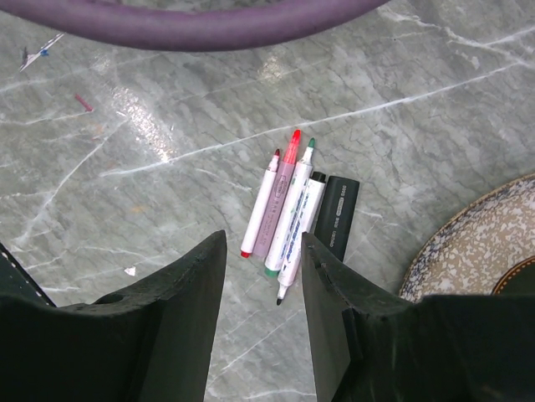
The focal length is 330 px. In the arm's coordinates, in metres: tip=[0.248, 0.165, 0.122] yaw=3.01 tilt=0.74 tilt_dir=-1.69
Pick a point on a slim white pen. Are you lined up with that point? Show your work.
Slim white pen: pixel (259, 209)
Spot straight below the gripper: (269, 205)
Gap right in the picture ~ -0.008 m
Gap up in the picture ~ -0.003 m
Picture right, in the arm's axes = (cos(yaw), sin(yaw)) = (cos(3.01), sin(3.01)) = (-0.991, 0.131)
Picture up, in the arm's axes = (-sin(yaw), cos(yaw)) = (-0.131, -0.991)
Move = gap right * picture right + gap up * picture up = -0.008 * (-0.991, 0.131) + (-0.003) * (-0.131, -0.991) = (0.008, 0.002) m
New position = tip + move = (0.248, 0.165) + (0.008, 0.002) = (0.256, 0.167) m
Length of the move = sqrt(0.008**2 + 0.002**2) = 0.008 m
Lined up (within 0.02 m)? 0.008 < 0.02, so yes
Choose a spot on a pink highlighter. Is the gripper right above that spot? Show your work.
Pink highlighter: pixel (287, 167)
Spot straight below the gripper: (269, 205)
Gap right in the picture ~ 0.013 m
Gap up in the picture ~ 0.029 m
Picture right, in the arm's axes = (cos(yaw), sin(yaw)) = (cos(3.01), sin(3.01)) = (-0.991, 0.131)
Picture up, in the arm's axes = (-sin(yaw), cos(yaw)) = (-0.131, -0.991)
Move = gap right * picture right + gap up * picture up = 0.013 * (-0.991, 0.131) + 0.029 * (-0.131, -0.991) = (-0.017, -0.027) m
New position = tip + move = (0.248, 0.165) + (-0.017, -0.027) = (0.231, 0.138) m
Length of the move = sqrt((-0.017)**2 + (-0.027)**2) = 0.032 m
Lined up (within 0.02 m)? 0.032 >= 0.02, so no
